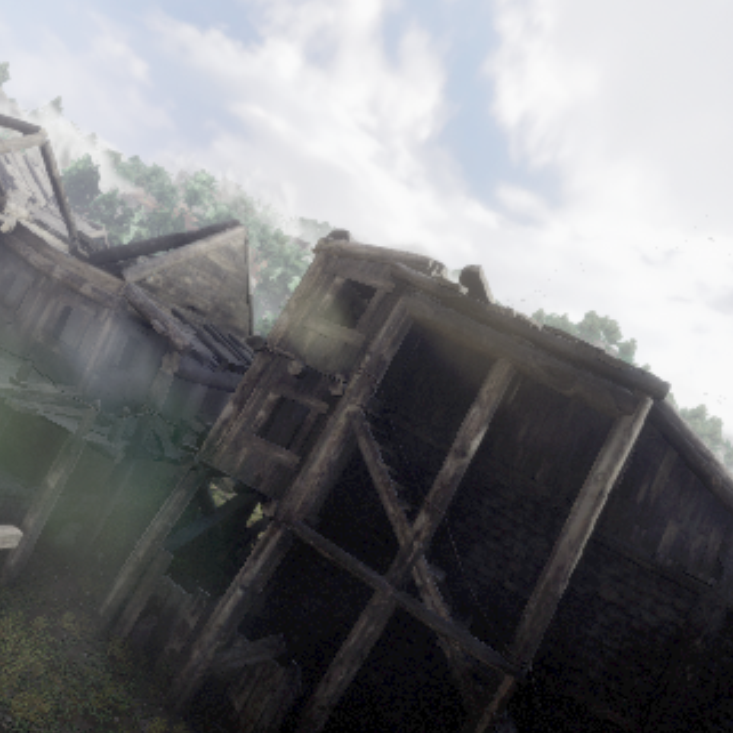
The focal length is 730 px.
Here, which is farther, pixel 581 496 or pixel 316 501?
pixel 316 501

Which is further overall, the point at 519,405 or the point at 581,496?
the point at 519,405

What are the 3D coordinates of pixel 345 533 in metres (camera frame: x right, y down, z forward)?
(-0.54, 3.67, 16.50)

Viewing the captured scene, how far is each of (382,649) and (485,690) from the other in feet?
10.1

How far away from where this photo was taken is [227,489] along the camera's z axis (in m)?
14.6

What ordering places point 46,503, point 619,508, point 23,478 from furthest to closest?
point 23,478
point 619,508
point 46,503

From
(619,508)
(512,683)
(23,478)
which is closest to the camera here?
(512,683)

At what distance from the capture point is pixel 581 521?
13.7 m

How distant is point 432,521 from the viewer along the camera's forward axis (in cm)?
1408

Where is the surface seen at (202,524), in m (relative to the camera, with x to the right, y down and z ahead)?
(-3.85, 3.67, 16.74)

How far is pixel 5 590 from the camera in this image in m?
14.3

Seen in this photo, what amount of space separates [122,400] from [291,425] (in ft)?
15.5

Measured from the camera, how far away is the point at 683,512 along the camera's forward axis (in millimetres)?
15613

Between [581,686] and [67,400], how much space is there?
12.3 m

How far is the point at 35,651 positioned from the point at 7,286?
10.7 metres

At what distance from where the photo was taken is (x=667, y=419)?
1579 centimetres

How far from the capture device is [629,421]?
13928 millimetres

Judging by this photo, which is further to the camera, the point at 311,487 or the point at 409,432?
the point at 409,432

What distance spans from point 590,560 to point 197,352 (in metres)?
10.0

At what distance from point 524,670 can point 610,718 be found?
8.90 ft

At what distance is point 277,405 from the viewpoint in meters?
15.4

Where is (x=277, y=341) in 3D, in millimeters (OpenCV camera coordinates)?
(-1945, -540, 15557)

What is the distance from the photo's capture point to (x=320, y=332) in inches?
607
